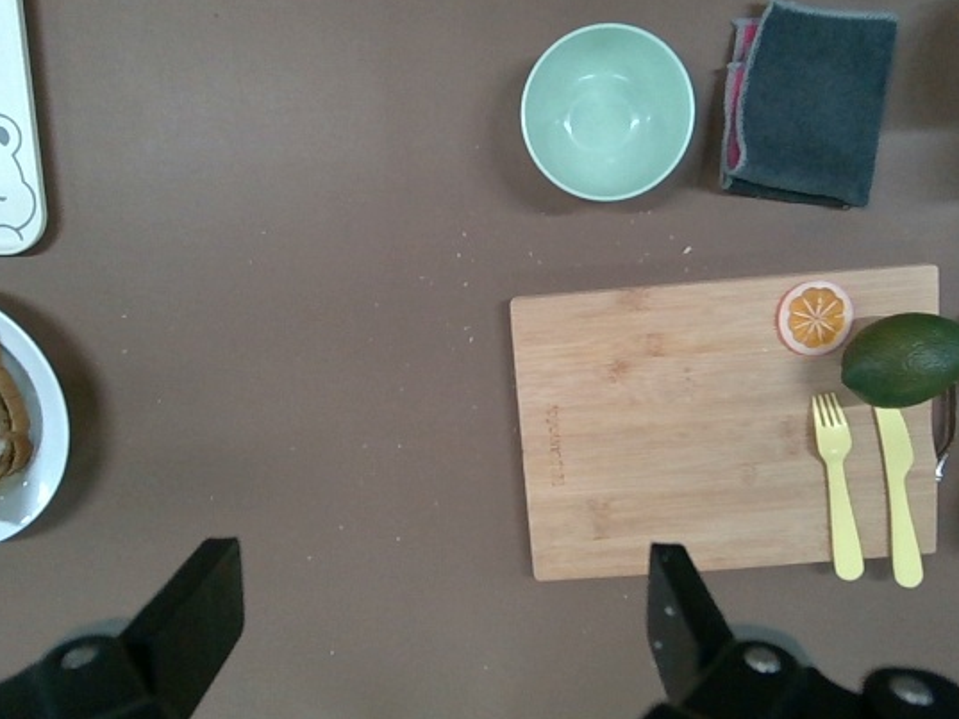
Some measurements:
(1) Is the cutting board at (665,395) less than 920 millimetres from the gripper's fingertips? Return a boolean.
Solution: true
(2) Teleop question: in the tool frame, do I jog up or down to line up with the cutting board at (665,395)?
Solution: down
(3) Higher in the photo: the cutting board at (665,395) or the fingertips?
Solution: the cutting board at (665,395)
